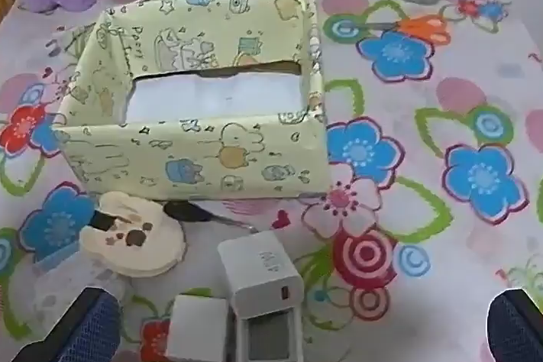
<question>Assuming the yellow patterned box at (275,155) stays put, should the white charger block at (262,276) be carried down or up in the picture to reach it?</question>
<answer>Up.</answer>
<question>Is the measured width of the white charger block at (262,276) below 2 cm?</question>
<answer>Nope.</answer>
